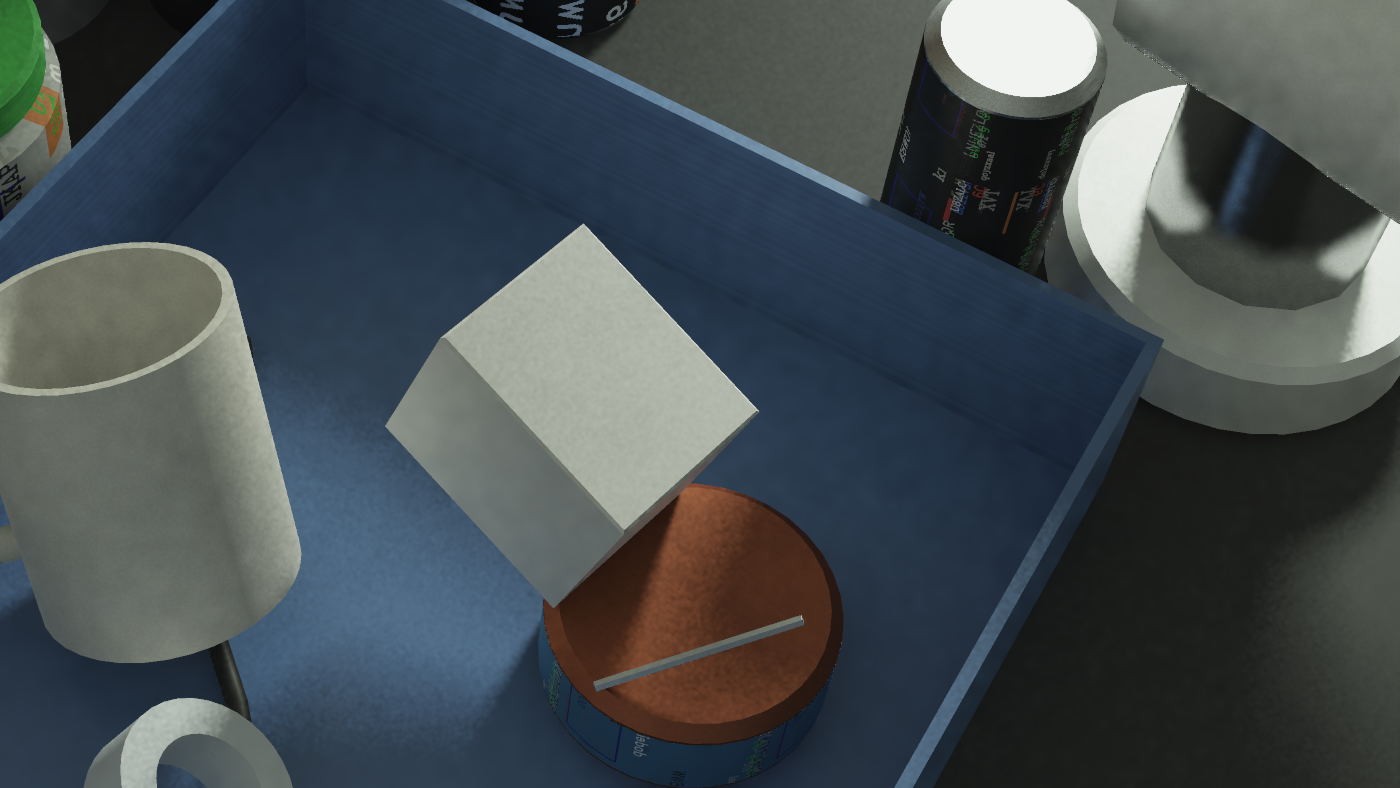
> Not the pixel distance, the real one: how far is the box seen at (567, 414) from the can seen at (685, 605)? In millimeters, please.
About 82 millimetres.
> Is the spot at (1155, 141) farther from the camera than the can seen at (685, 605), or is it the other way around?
The spot at (1155, 141).
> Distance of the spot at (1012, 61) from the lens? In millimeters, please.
About 698 millimetres.
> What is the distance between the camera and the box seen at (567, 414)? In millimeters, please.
About 641 millimetres.
